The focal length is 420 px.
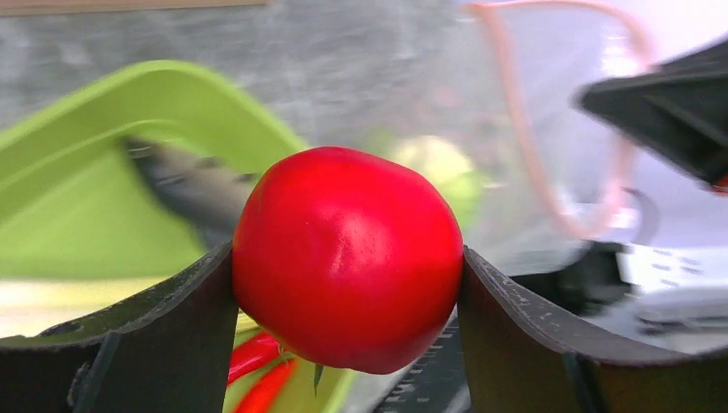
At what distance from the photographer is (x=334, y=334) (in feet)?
0.365

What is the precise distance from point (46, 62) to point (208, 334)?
36.3cm

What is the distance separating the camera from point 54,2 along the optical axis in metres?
0.360

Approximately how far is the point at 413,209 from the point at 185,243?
0.296 m

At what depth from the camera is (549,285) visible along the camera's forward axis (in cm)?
51.6

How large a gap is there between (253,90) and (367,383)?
1.075 ft

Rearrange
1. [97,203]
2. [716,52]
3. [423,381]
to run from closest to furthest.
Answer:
[716,52], [97,203], [423,381]

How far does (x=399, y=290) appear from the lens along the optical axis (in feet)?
0.370

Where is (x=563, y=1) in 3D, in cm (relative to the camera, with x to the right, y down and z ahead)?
(30.8, -31.5, 63.6)

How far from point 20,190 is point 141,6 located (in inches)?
8.50

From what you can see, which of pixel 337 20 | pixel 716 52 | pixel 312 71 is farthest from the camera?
pixel 337 20

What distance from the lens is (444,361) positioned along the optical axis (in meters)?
0.481

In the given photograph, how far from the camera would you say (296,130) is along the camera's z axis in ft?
1.542

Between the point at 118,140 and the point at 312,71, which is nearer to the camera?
the point at 118,140

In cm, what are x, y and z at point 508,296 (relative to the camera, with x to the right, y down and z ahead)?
(3.4, 2.1, 9.8)

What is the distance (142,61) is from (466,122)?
1.470ft

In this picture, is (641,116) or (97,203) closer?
(641,116)

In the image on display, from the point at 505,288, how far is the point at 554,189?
70.7 centimetres

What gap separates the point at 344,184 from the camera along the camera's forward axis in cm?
11.8

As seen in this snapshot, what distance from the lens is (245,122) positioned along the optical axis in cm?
36.2

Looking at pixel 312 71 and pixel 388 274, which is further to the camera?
pixel 312 71

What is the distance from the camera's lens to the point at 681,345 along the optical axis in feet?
2.522

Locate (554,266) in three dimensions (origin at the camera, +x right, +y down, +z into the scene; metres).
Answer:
(0.240, 0.075, 0.524)
